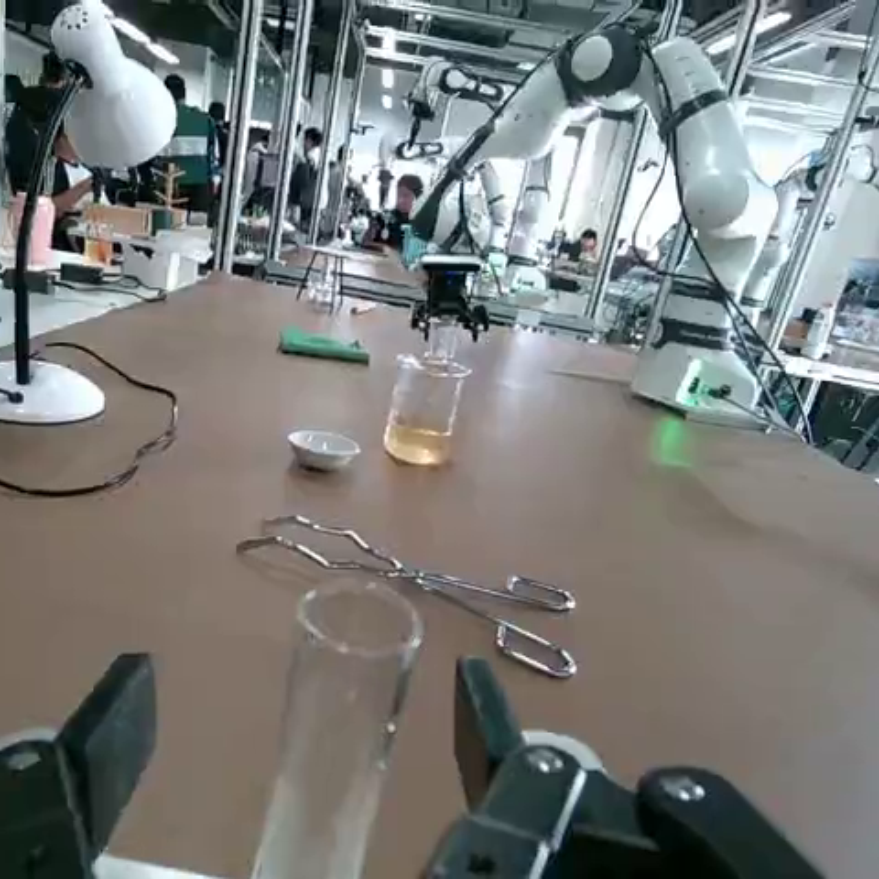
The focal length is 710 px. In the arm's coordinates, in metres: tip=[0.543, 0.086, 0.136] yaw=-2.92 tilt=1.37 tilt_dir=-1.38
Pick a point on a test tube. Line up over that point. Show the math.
Test tube: pixel (361, 632)
Going straight down, the gripper lands: below the picture
Gap right in the picture ≈ 0.005 m
Gap up in the picture ≈ -0.041 m (measured parallel to the ground, though from here the point appears above the landing spot)
Picture right, in the arm's axes = (cos(yaw), sin(yaw)) = (cos(-2.92), sin(-2.92)) = (-0.976, -0.220)
Picture up, in the arm's axes = (-sin(yaw), cos(yaw)) = (0.220, -0.976)
Move = gap right × picture right + gap up × picture up = 0.005 × (-0.976, -0.220) + (-0.041) × (0.220, -0.976) = (-0.014, 0.039) m
Goal = tip + move = (0.543, 0.086) + (-0.014, 0.039) = (0.529, 0.125) m
Length of the move = √((-0.014)² + 0.039²) = 0.041 m
Lined up before moving (within 0.02 m)? 0.041 ≥ 0.02, so no
